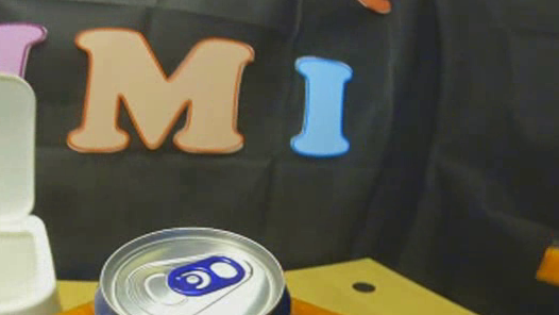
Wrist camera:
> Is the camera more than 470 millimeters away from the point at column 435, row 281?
yes
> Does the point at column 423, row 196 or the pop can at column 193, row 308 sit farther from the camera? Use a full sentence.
Depth comparison of the point at column 423, row 196 and the pop can at column 193, row 308: the farther is the point at column 423, row 196.
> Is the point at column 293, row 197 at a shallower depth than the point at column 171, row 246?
no
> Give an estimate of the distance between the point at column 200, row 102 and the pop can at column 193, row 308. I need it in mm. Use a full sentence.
The distance of the point at column 200, row 102 from the pop can at column 193, row 308 is about 580 millimeters.
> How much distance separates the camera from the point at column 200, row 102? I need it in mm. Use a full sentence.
From the look of it, the point at column 200, row 102 is 635 millimeters from the camera.
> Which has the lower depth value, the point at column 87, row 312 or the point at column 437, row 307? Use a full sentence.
In the comparison between the point at column 87, row 312 and the point at column 437, row 307, the closer to the camera is the point at column 87, row 312.
